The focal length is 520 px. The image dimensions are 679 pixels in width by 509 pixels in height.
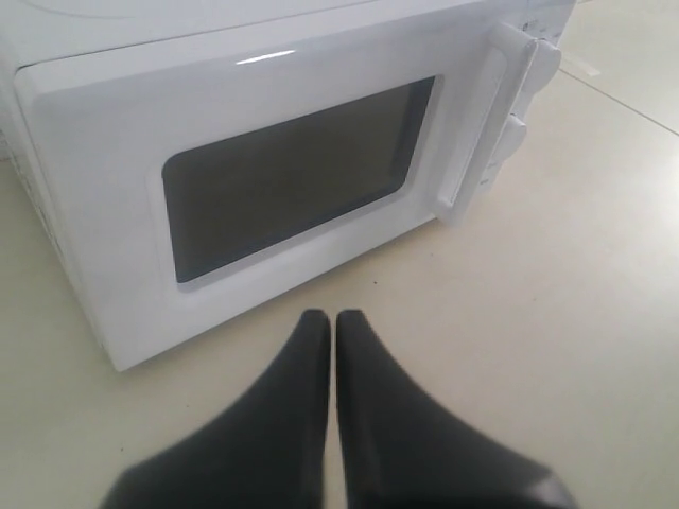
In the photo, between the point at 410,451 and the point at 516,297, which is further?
the point at 516,297

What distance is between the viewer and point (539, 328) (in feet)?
1.63

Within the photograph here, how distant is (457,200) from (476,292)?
0.312 ft

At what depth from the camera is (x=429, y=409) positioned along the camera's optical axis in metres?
0.07

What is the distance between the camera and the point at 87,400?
1.308 ft

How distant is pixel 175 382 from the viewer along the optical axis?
0.42 meters

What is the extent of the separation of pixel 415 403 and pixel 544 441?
40.0 cm

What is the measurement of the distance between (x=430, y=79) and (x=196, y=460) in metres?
0.36

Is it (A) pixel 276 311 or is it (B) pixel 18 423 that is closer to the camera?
(B) pixel 18 423

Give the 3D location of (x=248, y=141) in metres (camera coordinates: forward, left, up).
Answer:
(0.319, 0.054, 0.055)

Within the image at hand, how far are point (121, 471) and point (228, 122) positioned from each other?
0.837ft

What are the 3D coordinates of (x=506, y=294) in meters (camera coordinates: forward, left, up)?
(0.521, -0.168, -0.063)

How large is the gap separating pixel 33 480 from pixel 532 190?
0.57m

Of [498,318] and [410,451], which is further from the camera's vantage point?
[498,318]

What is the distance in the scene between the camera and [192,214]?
33.3cm

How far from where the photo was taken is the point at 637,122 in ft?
2.60

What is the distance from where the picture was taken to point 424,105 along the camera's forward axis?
0.41 metres

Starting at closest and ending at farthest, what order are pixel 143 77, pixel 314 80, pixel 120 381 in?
pixel 143 77
pixel 314 80
pixel 120 381

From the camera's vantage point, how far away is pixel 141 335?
0.38 metres

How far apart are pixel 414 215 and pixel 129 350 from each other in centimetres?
29.0

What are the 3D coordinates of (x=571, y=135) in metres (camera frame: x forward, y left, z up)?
(0.746, -0.331, 0.136)

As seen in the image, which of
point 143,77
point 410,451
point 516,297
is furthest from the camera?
point 516,297

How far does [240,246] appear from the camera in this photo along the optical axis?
39.0 centimetres
